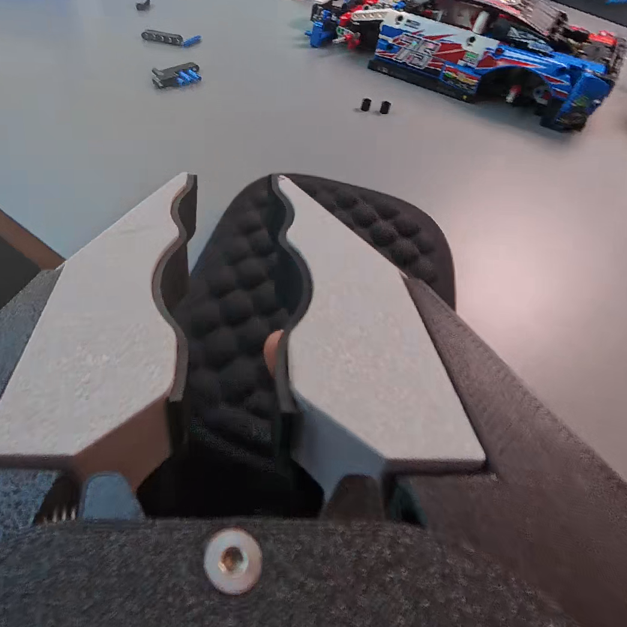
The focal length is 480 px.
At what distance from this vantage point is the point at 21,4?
0.409 meters

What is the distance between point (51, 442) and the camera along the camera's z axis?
64 millimetres

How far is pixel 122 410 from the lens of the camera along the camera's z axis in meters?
0.069

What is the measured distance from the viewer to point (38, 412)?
66 millimetres

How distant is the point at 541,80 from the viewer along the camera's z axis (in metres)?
0.401

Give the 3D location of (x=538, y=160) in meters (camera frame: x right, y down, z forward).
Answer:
(0.162, -0.118, 0.375)

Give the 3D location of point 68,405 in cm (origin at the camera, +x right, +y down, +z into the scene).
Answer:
(-3.6, 1.3, 6.8)

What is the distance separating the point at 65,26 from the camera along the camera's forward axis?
393mm

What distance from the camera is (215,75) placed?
379mm

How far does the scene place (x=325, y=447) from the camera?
0.076 metres

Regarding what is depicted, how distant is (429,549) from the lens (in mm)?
59

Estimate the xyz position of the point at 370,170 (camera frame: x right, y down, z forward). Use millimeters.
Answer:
(36, -102, 331)
